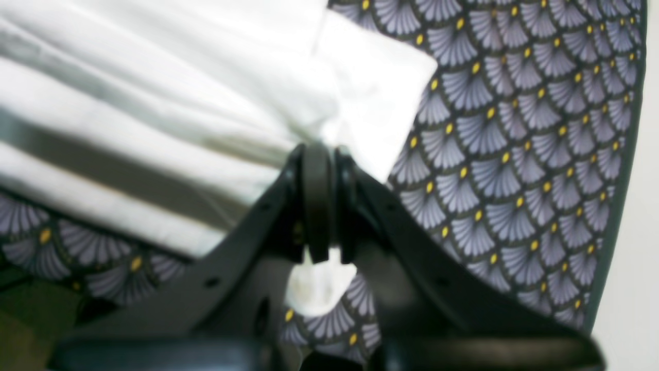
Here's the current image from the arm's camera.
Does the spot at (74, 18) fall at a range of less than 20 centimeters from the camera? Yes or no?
Yes.

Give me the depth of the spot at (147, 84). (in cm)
12 centimeters.

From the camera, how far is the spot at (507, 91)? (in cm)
Roughly 18 centimeters.

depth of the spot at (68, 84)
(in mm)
Around 115 millimeters.

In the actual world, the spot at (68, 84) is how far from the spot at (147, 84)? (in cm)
About 3 centimeters, straight-line.

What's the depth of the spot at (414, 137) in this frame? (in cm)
Approximately 17 centimeters.

